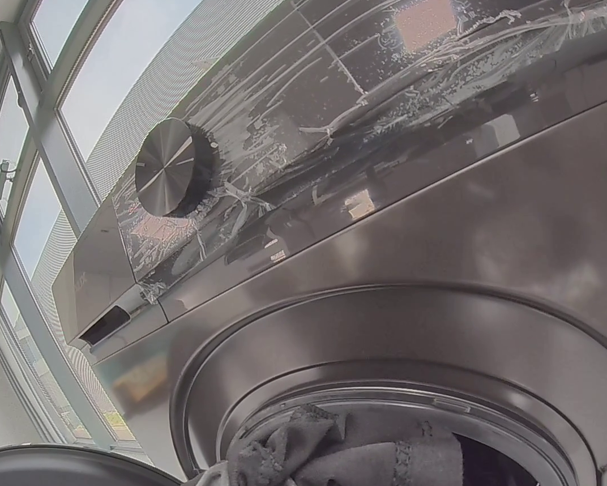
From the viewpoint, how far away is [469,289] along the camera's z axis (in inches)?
5.29

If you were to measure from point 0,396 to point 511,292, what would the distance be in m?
4.103

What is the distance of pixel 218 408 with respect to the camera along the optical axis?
8.67 inches

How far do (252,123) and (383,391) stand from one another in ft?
0.551

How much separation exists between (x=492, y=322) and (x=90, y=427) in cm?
277.4

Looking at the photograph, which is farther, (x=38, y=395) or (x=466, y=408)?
(x=38, y=395)

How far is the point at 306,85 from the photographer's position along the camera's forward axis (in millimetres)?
138

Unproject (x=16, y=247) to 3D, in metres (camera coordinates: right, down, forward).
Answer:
(-2.387, -0.099, 1.777)

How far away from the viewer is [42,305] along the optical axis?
1754mm

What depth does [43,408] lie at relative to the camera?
2038mm

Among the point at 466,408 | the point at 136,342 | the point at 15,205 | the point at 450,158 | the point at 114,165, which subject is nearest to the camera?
the point at 450,158

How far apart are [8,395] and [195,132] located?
399.3cm

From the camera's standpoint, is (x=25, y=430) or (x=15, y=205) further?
(x=25, y=430)

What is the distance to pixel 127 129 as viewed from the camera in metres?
1.081

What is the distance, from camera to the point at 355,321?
0.162 m

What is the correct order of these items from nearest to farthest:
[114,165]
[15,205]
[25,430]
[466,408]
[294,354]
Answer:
[466,408], [294,354], [114,165], [15,205], [25,430]

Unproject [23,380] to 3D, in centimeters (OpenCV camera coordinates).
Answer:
(-300.0, 136.4, 201.6)

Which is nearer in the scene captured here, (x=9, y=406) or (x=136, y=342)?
(x=136, y=342)

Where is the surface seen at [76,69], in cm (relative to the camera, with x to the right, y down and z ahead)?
(-103.3, -93.0, 111.0)

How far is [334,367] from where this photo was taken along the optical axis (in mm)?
176

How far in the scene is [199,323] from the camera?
0.196 meters

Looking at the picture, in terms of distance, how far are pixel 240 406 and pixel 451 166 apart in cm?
21.9

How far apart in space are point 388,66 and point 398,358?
146mm
